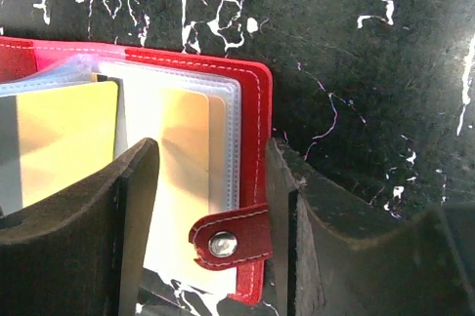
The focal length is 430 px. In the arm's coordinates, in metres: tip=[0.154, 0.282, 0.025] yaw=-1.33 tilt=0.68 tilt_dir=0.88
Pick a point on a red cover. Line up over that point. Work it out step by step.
Red cover: pixel (4, 59)
Going straight down, the gripper lands at: (211, 145)
Error right in the picture ≈ -0.102 m
Error up in the picture ≈ 0.021 m
Picture right, in the arm's axes = (cos(yaw), sin(yaw)) = (cos(-1.33), sin(-1.33)) = (0.238, -0.971)
Picture up, in the arm's axes = (-sin(yaw), cos(yaw)) = (0.971, 0.238)
Move = error right × picture right + error up × picture up = -0.102 × (0.238, -0.971) + 0.021 × (0.971, 0.238) = (-0.004, 0.104) m
Target = tip + move = (0.154, 0.282) + (-0.004, 0.104) = (0.150, 0.386) m
Length of the move = √((-0.004)² + 0.104²) = 0.104 m
Lined up already (within 0.02 m)? 0.104 ≥ 0.02, so no
